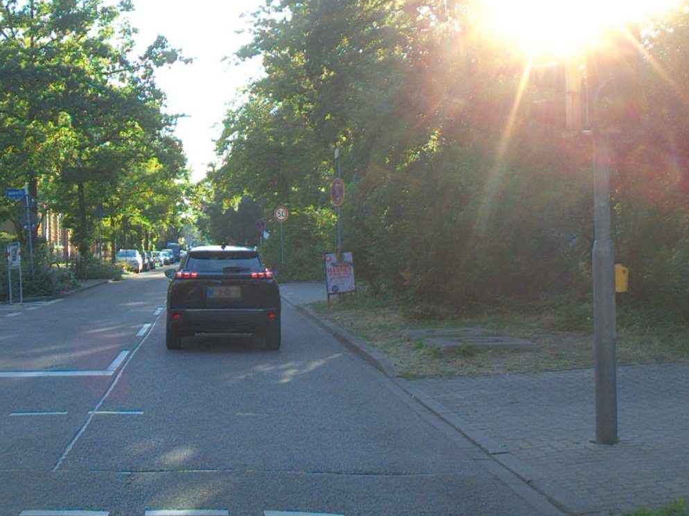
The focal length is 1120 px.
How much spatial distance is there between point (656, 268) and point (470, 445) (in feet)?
30.8

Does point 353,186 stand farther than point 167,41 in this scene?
No

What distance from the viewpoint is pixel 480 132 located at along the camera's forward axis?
18.3m

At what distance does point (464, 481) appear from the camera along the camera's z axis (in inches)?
307

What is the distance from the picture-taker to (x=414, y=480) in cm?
785

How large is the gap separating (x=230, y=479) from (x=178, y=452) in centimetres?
106

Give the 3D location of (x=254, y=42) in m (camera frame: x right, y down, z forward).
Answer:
(-4.00, -9.13, 49.30)

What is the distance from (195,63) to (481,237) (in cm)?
2066

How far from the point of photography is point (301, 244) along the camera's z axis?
54496mm

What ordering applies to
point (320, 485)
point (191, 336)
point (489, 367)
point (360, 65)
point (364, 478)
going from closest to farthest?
point (320, 485)
point (364, 478)
point (489, 367)
point (191, 336)
point (360, 65)

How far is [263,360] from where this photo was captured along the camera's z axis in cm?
1550

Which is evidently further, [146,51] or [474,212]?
[146,51]

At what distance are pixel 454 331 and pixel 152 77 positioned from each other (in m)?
26.1

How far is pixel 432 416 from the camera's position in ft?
35.0

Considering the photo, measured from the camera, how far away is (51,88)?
37698 millimetres

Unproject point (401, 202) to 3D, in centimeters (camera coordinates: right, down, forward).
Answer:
(110, -102, 2176)

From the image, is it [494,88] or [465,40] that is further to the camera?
[465,40]

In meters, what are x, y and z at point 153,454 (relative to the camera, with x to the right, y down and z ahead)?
(-1.45, 1.43, 8.44)

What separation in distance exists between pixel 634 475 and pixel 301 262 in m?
41.2

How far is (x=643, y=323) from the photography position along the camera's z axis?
16696 mm

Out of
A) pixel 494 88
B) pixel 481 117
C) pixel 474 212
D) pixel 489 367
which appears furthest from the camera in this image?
pixel 481 117

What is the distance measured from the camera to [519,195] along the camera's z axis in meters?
17.6

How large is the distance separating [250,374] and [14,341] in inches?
266
